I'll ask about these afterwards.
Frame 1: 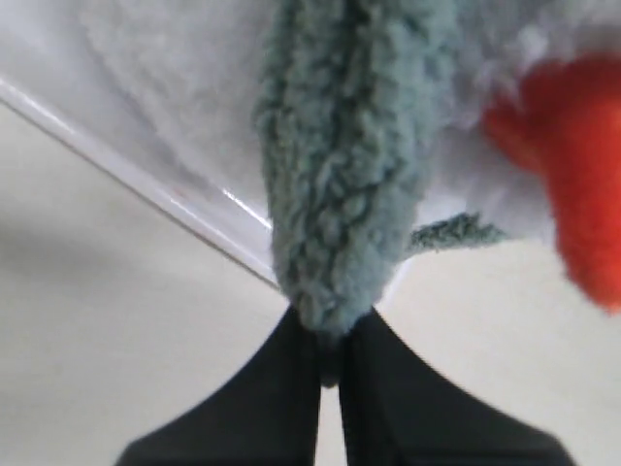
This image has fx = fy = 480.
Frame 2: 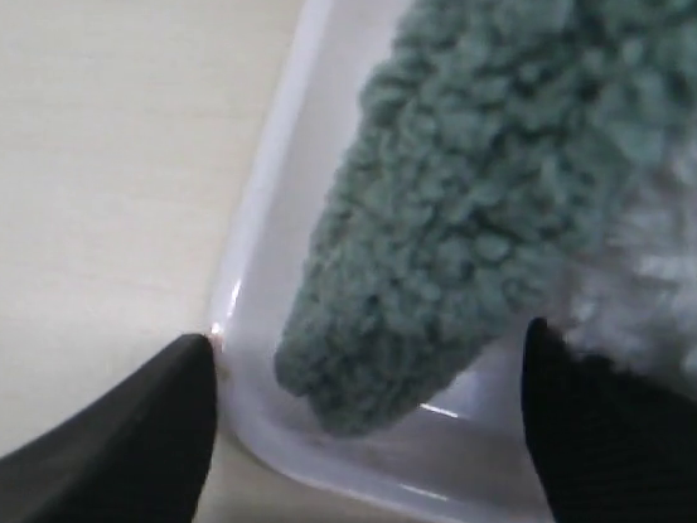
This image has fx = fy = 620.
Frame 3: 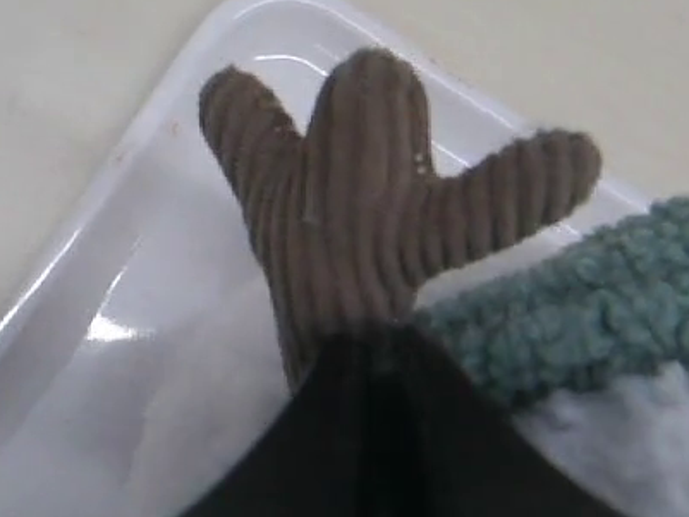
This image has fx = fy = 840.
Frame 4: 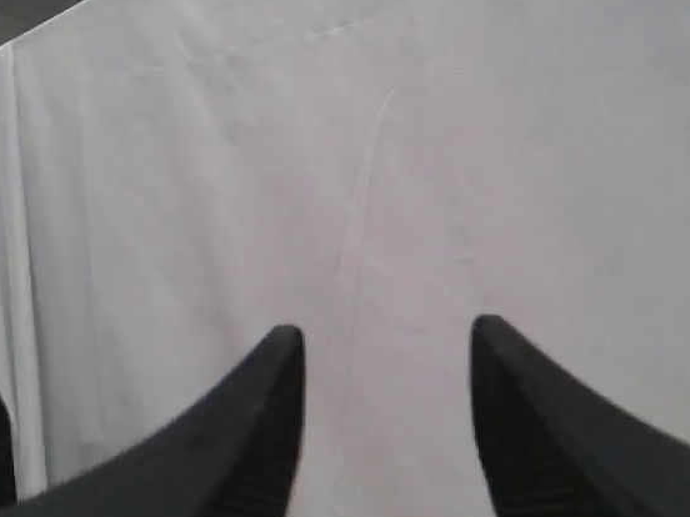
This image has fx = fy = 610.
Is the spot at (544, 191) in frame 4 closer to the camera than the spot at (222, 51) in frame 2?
Nope.

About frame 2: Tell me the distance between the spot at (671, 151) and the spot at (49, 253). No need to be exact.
Approx. 13cm.

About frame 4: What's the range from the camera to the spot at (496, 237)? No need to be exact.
Approx. 71cm.

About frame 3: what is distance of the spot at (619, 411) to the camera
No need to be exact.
Approx. 12cm.

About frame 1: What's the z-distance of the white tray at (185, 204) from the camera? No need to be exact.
Approx. 19cm.

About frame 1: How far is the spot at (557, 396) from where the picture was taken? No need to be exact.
Approx. 40cm.

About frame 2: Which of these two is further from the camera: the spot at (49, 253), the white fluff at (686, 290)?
The spot at (49, 253).

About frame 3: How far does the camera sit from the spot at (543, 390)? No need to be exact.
Approx. 13cm.

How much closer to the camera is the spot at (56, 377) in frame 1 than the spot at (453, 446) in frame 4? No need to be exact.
56cm.

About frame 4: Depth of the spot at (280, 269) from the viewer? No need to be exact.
Approx. 80cm.

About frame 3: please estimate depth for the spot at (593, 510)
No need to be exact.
Approx. 7cm.

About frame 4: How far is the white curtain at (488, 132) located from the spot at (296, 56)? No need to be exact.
Approx. 27cm.

